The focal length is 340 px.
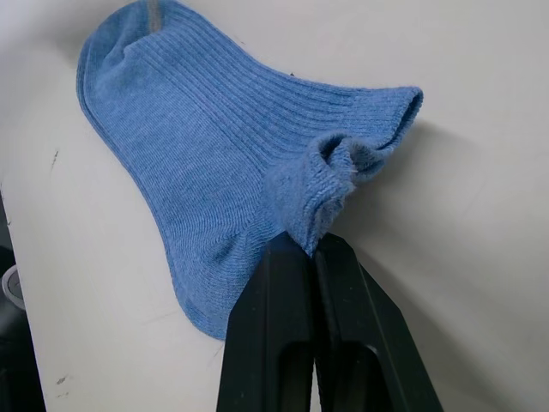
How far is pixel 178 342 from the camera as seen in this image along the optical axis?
117 mm

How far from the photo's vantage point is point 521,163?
0.097 m

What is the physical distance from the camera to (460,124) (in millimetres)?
107

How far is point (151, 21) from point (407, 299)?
19.1 centimetres

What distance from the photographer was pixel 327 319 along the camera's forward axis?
6.2 centimetres

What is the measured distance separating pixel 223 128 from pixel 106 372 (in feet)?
0.343

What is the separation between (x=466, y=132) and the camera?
0.105 m

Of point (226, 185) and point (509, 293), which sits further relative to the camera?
point (226, 185)

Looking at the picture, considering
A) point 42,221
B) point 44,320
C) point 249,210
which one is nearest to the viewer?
point 249,210

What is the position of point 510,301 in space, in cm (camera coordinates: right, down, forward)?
(6.2, 2.5, 8.6)

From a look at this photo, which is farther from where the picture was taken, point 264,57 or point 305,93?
point 264,57

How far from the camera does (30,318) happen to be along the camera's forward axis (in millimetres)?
154

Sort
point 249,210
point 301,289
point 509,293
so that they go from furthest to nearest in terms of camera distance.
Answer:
point 249,210 → point 509,293 → point 301,289

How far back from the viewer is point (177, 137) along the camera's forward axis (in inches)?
5.81

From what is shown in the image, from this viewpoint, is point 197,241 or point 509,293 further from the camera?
point 197,241

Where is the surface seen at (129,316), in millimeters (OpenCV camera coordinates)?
(-56, 43, 131)

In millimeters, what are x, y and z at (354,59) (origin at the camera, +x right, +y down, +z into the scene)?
(32, -58, 131)

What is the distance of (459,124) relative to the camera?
0.107 meters

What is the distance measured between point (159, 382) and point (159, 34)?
166 mm

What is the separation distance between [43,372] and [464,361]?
15.8cm

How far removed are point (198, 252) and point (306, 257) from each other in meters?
0.052

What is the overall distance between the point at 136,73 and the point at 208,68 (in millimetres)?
45

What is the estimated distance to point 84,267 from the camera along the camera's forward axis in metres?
0.152
